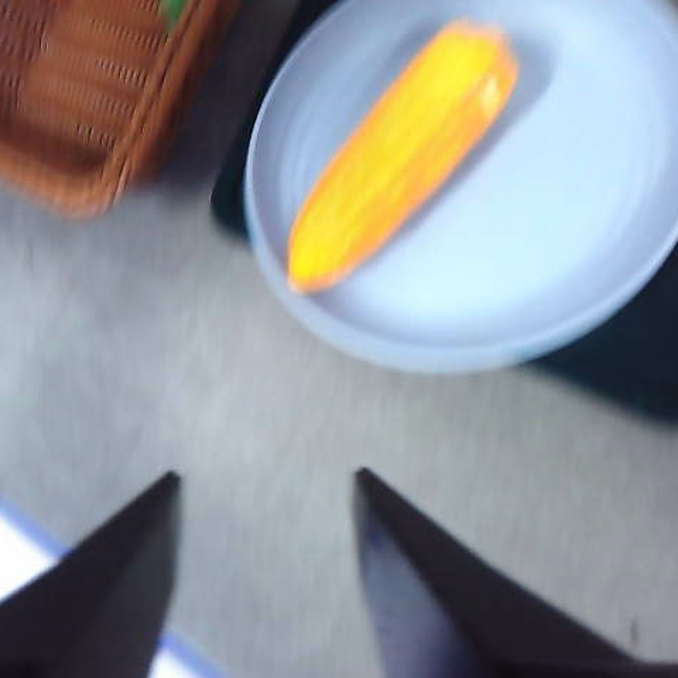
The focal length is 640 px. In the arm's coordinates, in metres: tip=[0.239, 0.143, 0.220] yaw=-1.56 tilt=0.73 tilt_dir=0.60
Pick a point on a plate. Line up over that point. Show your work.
Plate: pixel (592, 212)
Going straight down, the gripper lands at: (452, 486)
Offset right in the picture ~ 0.068 m
Offset up in the picture ~ 0.118 m
Picture right, in the arm's axes = (cos(yaw), sin(yaw)) = (cos(-1.56), sin(-1.56)) = (0.011, -1.000)
Picture up, in the arm's axes = (-sin(yaw), cos(yaw)) = (1.000, 0.011)
Move = offset right * picture right + offset up * picture up = 0.068 * (0.011, -1.000) + 0.118 * (1.000, 0.011) = (0.119, -0.067) m
Target = tip + move = (0.239, 0.143) + (0.119, -0.067) = (0.358, 0.076) m
Length of the move = sqrt(0.119**2 + (-0.067)**2) = 0.137 m
Lined up before the move (within 0.02 m)? 0.137 >= 0.02, so no
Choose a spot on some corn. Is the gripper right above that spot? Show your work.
Corn: pixel (401, 149)
Going straight down, the gripper lands at: (452, 486)
Offset right in the picture ~ -0.003 m
Offset up in the picture ~ 0.142 m
Picture right, in the arm's axes = (cos(yaw), sin(yaw)) = (cos(-1.56), sin(-1.56)) = (0.011, -1.000)
Picture up, in the arm's axes = (-sin(yaw), cos(yaw)) = (1.000, 0.011)
Move = offset right * picture right + offset up * picture up = -0.003 * (0.011, -1.000) + 0.142 * (1.000, 0.011) = (0.142, 0.005) m
Target = tip + move = (0.239, 0.143) + (0.142, 0.005) = (0.381, 0.148) m
Length of the move = sqrt(0.142**2 + 0.005**2) = 0.142 m
Lined up (within 0.02 m)? 0.142 >= 0.02, so no
